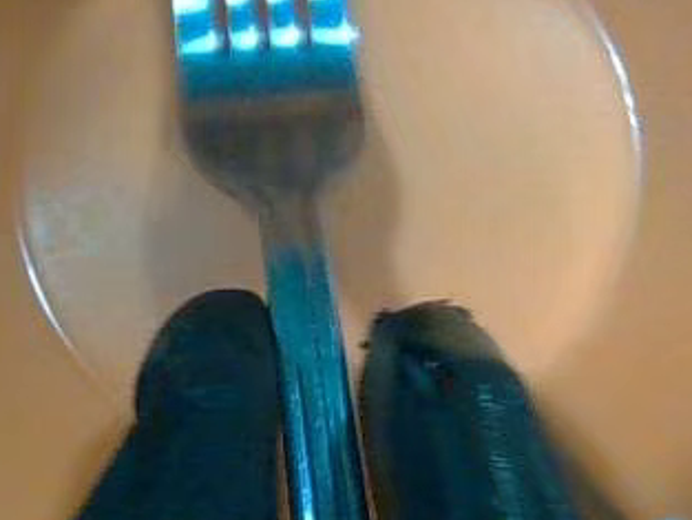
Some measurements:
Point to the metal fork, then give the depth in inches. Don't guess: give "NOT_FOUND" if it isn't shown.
x=259, y=38, 4.5 inches
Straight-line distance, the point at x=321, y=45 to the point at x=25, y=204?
1.8 inches.
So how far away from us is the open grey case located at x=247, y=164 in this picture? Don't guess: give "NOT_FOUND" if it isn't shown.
NOT_FOUND
